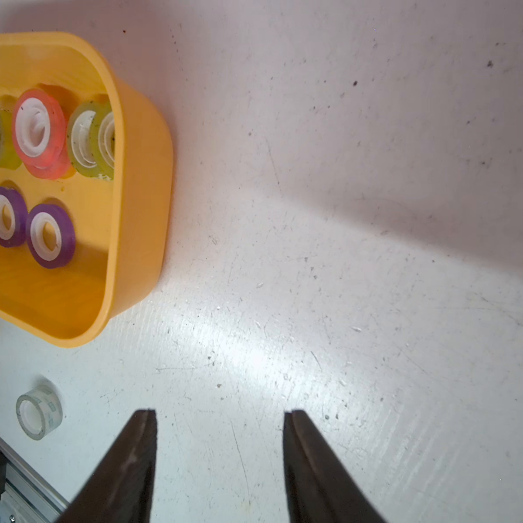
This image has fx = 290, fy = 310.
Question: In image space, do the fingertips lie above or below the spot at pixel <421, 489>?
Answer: above

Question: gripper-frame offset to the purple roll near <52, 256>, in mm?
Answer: 157 mm to the left, 25 mm down, 170 mm forward

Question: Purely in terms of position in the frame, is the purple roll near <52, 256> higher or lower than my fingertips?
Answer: higher

